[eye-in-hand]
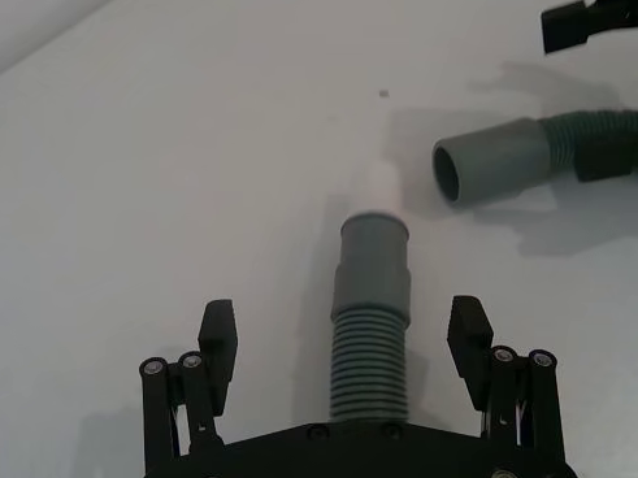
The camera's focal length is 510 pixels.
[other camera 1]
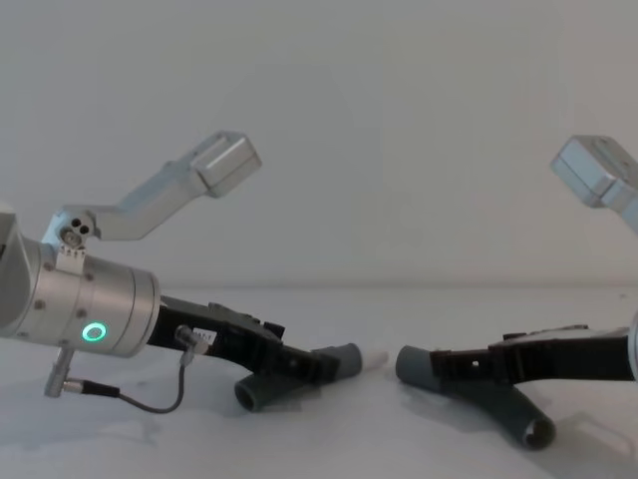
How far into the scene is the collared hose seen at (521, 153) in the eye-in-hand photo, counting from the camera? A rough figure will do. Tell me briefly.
It's 19 cm away.
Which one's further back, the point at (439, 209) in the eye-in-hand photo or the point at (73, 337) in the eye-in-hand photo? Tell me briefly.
The point at (439, 209) in the eye-in-hand photo is farther.
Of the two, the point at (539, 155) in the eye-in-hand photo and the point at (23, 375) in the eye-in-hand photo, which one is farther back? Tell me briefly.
The point at (539, 155) in the eye-in-hand photo lies farther out.
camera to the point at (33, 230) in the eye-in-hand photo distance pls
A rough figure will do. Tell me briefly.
20 cm.
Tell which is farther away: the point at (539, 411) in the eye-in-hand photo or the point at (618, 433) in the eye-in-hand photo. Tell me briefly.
The point at (618, 433) in the eye-in-hand photo, I'd say.
